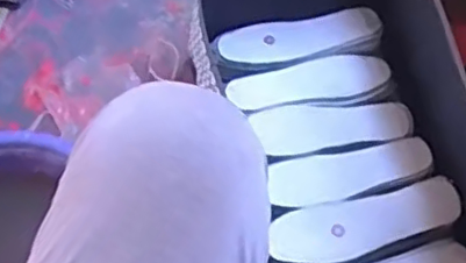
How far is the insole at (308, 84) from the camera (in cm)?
92.7
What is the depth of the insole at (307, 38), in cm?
95.6
